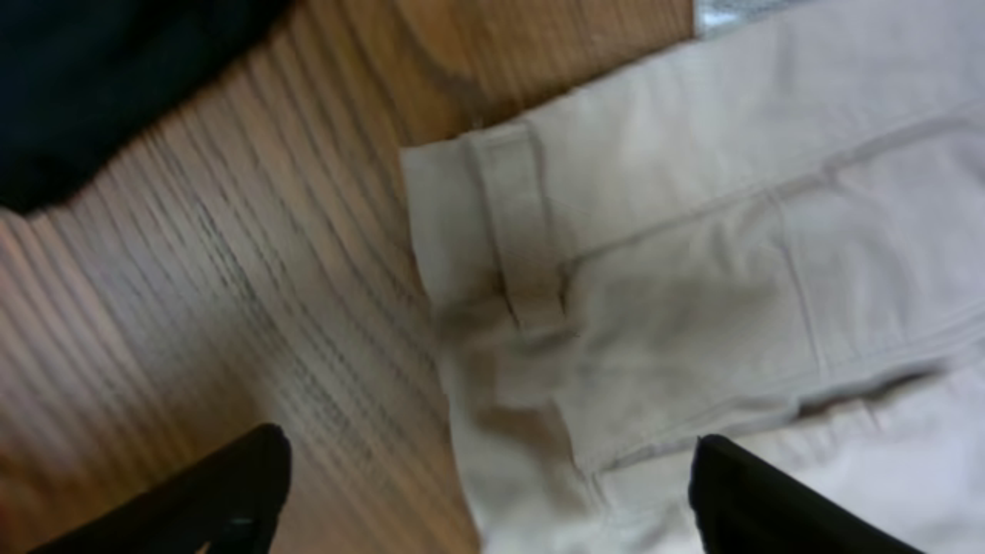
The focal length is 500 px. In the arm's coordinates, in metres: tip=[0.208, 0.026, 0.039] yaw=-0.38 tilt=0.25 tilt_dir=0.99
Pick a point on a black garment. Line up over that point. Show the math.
Black garment: pixel (108, 60)
Spot straight below the gripper: (482, 360)
Error right in the picture: about -0.089 m
Error up in the picture: about 0.077 m
Picture right, in the arm's axes = (cos(yaw), sin(yaw)) = (cos(-0.38), sin(-0.38)) = (0.929, -0.371)
Picture up, in the arm's axes = (-sin(yaw), cos(yaw)) = (0.371, 0.929)
Move = error right * picture right + error up * picture up = -0.089 * (0.929, -0.371) + 0.077 * (0.371, 0.929) = (-0.054, 0.105) m
Target = tip + move = (0.208, 0.026) + (-0.054, 0.105) = (0.154, 0.131) m
Length of the move = sqrt((-0.054)^2 + 0.105^2) = 0.118 m
Lined up before the move (within 0.02 m)? 0.118 >= 0.02, so no
